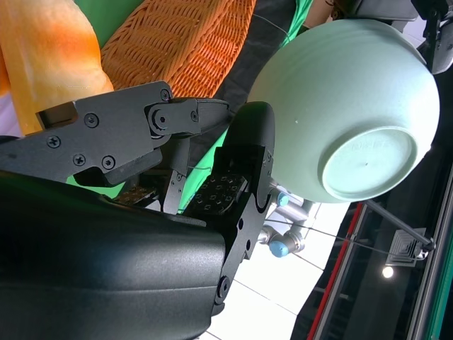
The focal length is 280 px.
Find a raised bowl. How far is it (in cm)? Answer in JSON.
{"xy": [347, 114], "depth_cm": 22.0}
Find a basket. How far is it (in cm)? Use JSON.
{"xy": [178, 42], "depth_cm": 25.7}
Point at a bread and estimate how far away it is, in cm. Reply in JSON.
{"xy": [49, 57], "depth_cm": 12.1}
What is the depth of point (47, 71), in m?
0.12
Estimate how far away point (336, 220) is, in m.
1.91
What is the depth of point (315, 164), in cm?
24.7
